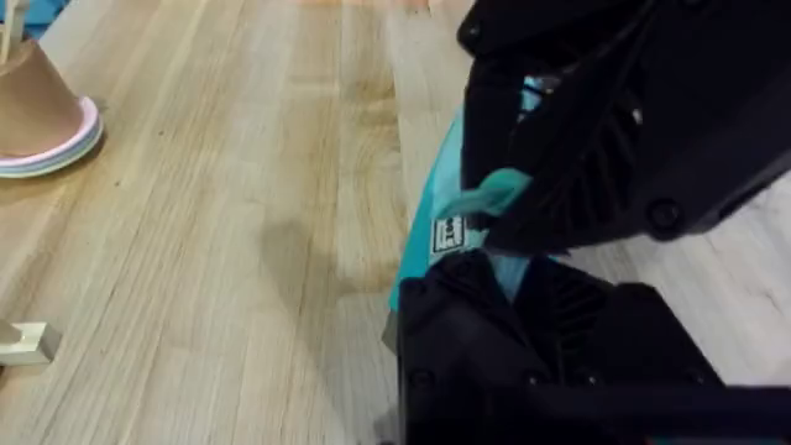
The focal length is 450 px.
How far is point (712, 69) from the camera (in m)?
0.11
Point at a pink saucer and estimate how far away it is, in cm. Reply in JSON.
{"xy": [89, 121], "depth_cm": 30.6}
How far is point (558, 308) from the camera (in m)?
0.12
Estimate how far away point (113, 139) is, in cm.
32.7
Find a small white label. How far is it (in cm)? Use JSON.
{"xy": [448, 235], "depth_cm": 18.2}
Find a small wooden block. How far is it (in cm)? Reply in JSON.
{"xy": [25, 344], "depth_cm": 21.5}
